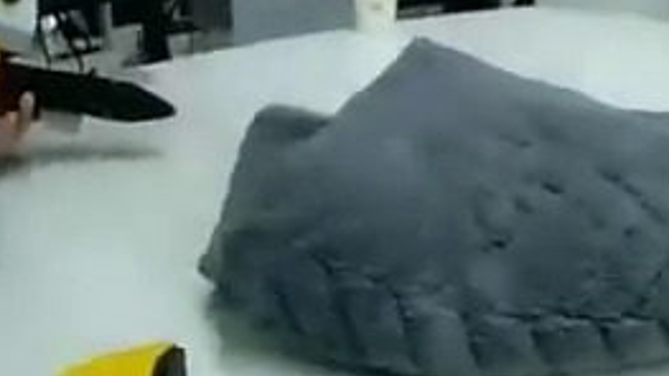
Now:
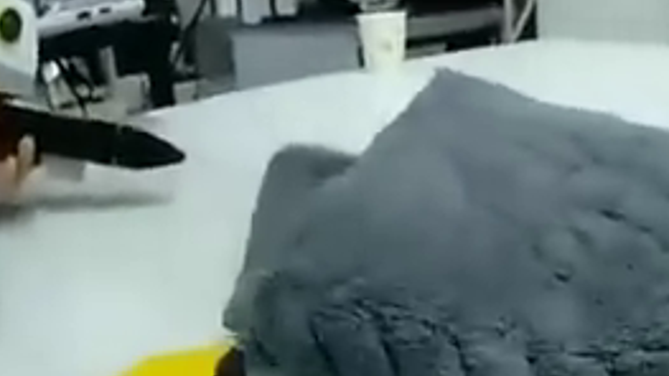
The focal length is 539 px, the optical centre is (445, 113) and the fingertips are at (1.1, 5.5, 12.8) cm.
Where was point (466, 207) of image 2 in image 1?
[421, 172]
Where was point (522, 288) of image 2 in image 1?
[461, 250]
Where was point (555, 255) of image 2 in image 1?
[494, 222]
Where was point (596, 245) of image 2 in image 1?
[534, 216]
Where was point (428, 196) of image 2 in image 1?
[388, 160]
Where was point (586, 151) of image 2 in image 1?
[537, 126]
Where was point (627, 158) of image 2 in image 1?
[574, 136]
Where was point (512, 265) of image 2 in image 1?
[455, 229]
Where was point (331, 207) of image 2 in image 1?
[302, 166]
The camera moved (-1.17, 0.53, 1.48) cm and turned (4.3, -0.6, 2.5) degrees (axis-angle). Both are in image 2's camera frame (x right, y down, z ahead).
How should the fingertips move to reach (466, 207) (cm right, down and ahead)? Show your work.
Same point in image 1: (421, 172)
Lens distortion: small
Corrected for the turn = (421, 172) rotated by (-4.3, 0.6, -2.5) degrees = (430, 214)
Disparity in x = 430 - 466 = -36 px
Pixels from centre = 430 - 445 = -15 px
Depth = (focal length · move right - pixels from centre · move ahead) / disparity = (539 · (-1.17) - (-15) · 1.48) / (-36) = (-630.63 - (-22.2)) / (-36) = -608.43 / (-36) = 16.9 cm
Right of the camera = (x - centre x) · depth / focal length = (466 - 445) · 16.9 / 539 = 0.7 cm
Down from the camera = (y - centre y) · depth / focal length = (207 - 113) · 16.9 / 539 = 2.9 cm
Offset = (right, down, depth) - fingertips = (0.7, 2.9, 16.9) - (1.1, 5.5, 12.8) = (-0.4, -2.6, 4.1) cm
Is that point where the fingertips would close? no
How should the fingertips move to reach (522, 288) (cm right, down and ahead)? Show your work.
Same point in image 1: (461, 250)
Lens distortion: small
Corrected for the turn = (461, 250) rotated by (-4.3, 0.6, -2.5) degrees = (474, 293)
Disparity in x = 474 - 522 = -48 px
Pixels from centre = 474 - 445 = 29 px
Depth = (focal length · move right - pixels from centre · move ahead) / disparity = (539 · (-1.17) - 29 · 1.48) / (-48) = (-630.63 - 42.92) / (-48) = -673.55 / (-48) = 14.0 cm
Right of the camera ≈ 2.1 cm
Down from the camera ≈ 4.7 cm
Offset = (right, down, depth) - fingertips = (2.1, 4.7, 14.0) - (1.1, 5.5, 12.8) = (1.0, -0.8, 1.2) cm
Is that point where the fingertips would close? maybe
